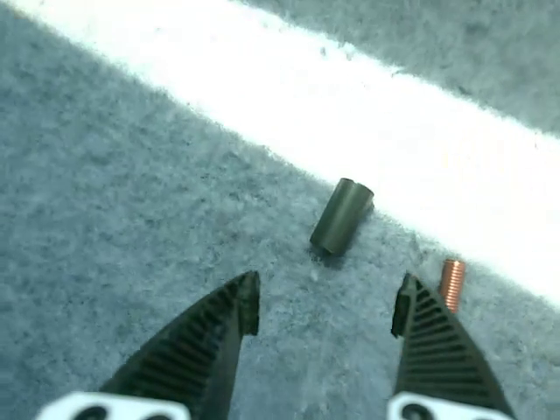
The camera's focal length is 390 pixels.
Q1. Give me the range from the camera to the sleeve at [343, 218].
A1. About 17.7cm from the camera.

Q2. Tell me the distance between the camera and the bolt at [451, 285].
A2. 17.8cm, roughly.

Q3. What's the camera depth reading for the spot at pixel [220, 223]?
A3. It's about 19.7cm away.

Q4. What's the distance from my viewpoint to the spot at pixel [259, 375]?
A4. That's 19.2cm.

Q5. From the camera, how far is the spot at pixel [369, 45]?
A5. Depth: 19.5cm.

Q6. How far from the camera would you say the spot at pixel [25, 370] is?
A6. I'd estimate 20.4cm.

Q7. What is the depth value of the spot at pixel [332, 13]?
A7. Around 19.8cm.

